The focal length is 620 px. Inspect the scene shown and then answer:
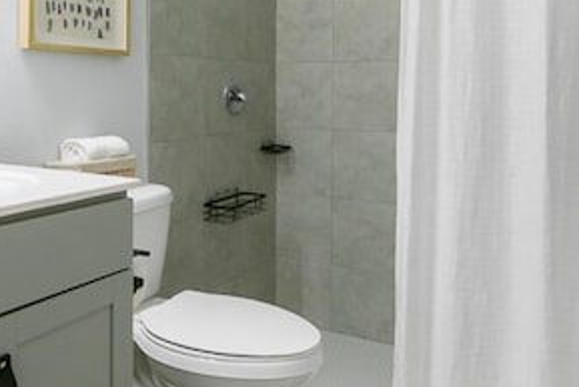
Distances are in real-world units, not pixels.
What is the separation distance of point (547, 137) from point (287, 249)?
139cm

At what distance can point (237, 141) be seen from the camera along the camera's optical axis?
2.45 meters

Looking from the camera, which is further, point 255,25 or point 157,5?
point 255,25

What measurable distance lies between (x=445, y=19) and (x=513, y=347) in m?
0.92

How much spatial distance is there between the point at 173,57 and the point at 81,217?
111cm

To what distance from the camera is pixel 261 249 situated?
8.80 ft

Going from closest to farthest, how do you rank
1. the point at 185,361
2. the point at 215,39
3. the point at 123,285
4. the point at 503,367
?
the point at 123,285 < the point at 185,361 < the point at 503,367 < the point at 215,39

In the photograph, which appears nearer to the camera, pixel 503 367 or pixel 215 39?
pixel 503 367

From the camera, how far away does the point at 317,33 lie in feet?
8.56

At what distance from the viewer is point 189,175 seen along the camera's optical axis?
2187 millimetres

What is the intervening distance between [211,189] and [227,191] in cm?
11

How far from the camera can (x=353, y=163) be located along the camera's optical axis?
8.57 feet

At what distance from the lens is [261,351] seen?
57.5 inches

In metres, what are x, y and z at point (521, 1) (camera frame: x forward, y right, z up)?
(1.65, 0.61, 0.51)

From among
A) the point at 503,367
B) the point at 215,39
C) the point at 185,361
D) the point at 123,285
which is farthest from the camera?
the point at 215,39

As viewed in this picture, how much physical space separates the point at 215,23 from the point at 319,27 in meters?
0.53

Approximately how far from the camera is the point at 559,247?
1674mm

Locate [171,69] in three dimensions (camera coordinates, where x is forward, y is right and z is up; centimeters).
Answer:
(207, -41, 43)

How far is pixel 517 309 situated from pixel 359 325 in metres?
1.04

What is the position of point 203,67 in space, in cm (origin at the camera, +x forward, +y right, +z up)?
(223, -32, 47)

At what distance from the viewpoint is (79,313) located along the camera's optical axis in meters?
1.10

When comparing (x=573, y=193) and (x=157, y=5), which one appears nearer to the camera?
(x=573, y=193)

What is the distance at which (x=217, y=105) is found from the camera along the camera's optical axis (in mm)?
2316
